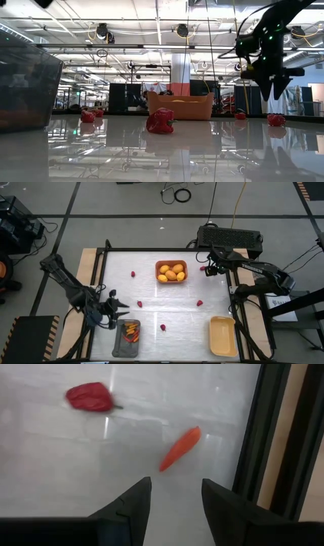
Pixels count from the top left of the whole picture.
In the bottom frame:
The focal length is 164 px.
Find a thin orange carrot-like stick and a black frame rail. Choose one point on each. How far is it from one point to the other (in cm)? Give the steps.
Thin orange carrot-like stick: at (180, 449), depth ≈ 16.3 cm
Black frame rail: at (258, 435), depth ≈ 16.5 cm
Offset across the image ≈ 8.1 cm
Depth offset = 16.5 - 16.3 = 0.2 cm
Distance = sqrt(offset across the image^2 + depth offset^2) = sqrt(8.1^2 + 0.2^2) = 8.1 cm
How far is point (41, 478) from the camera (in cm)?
16.0
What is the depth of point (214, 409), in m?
0.17
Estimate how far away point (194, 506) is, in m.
0.18
